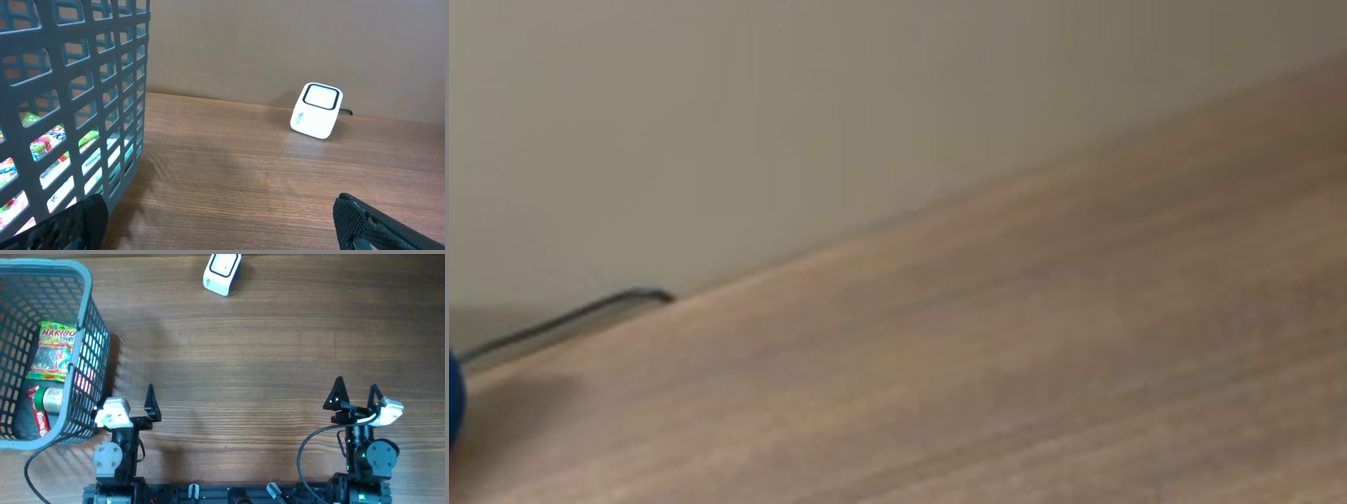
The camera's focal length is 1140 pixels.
How far does the camera sit from the back wall near column 587, row 120?
It's about 23.7 inches away.

State how much farther from the camera pixel column 717, row 57 is than pixel column 752, row 488.
Pixel column 717, row 57 is farther by 5.1 inches.

Where along the depth axis is pixel column 574, row 141, counting from the camera?
23.9 inches.

Distance of pixel column 1219, row 354 from the lens?
It's 16.9 inches away.

the depth at pixel column 1285, row 358?
16.3 inches.

What's the distance to pixel column 488, row 37 from the camera position?
It's 22.7 inches away.

Depth reading at pixel column 1296, row 134?
Roughly 22.1 inches from the viewpoint.

In three-dimensional space, how far apart are pixel column 1285, row 358 and pixel column 488, row 37?
Around 16.3 inches, point to point.

